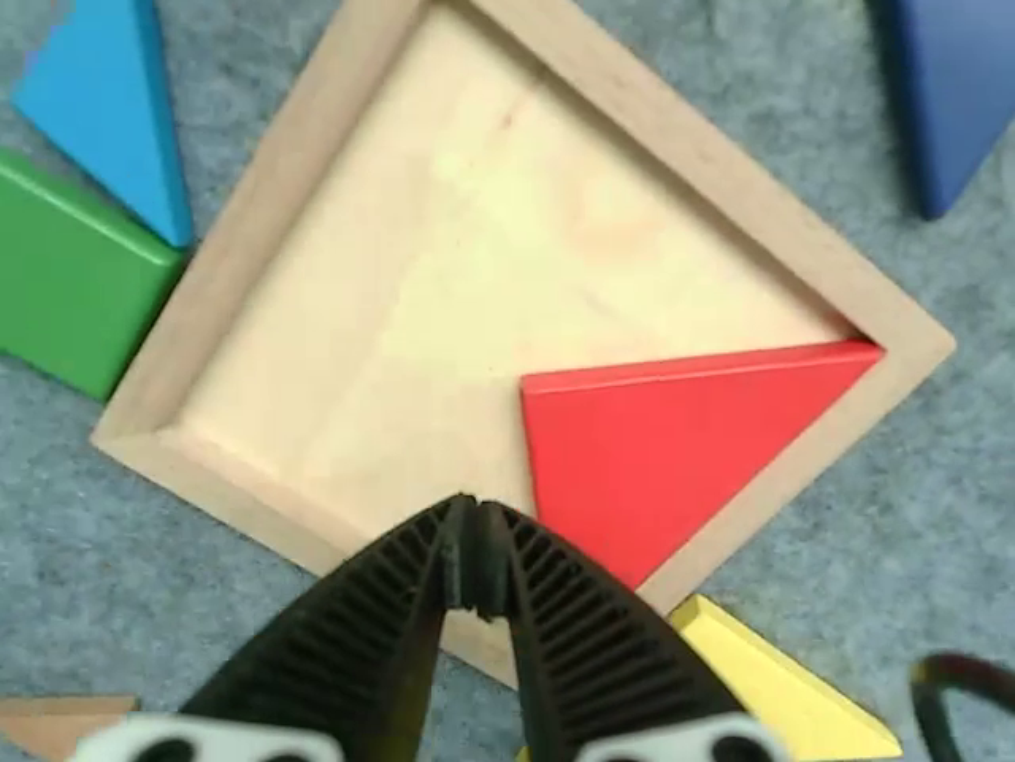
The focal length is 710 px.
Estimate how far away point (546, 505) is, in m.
0.146
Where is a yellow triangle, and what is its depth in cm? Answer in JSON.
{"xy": [776, 683], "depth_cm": 16.6}
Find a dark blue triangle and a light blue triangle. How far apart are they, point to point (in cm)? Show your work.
Dark blue triangle: pixel (953, 88), depth ≈ 11.5 cm
Light blue triangle: pixel (105, 105), depth ≈ 11.8 cm
Difference in the image plane ≈ 13.8 cm
Depth difference = 11.8 - 11.5 = 0.3 cm
Distance = √(difference in the image plane² + depth difference²) = √(13.8² + 0.3²) = 13.8 cm
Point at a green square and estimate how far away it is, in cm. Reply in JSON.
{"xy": [65, 269], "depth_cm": 12.8}
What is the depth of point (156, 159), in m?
0.122
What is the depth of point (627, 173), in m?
0.127
